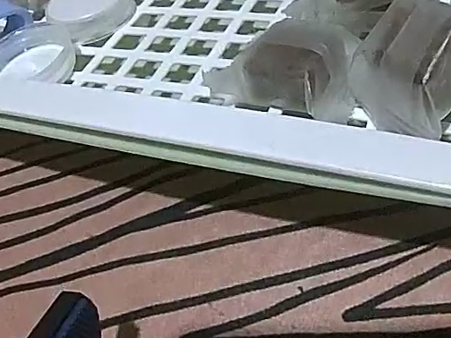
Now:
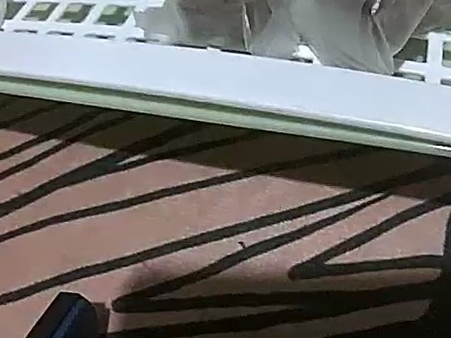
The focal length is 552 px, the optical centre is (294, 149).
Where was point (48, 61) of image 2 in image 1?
[117, 115]
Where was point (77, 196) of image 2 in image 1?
[146, 241]
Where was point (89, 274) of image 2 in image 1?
[157, 312]
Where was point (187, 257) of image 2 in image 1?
[249, 300]
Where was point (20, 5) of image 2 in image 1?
[88, 59]
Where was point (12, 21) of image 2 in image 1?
[81, 73]
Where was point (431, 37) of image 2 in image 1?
out of view
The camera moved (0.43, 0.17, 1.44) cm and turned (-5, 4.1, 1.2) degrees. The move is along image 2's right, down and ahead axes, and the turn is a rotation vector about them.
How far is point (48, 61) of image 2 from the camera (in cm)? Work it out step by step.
Match in image 1: (117, 115)
Lens distortion: too large to triangulate
Depth: about 12.1 cm
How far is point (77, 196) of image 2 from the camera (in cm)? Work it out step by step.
Match in image 1: (146, 241)
Lens distortion: too large to triangulate
Depth: about 14.3 cm
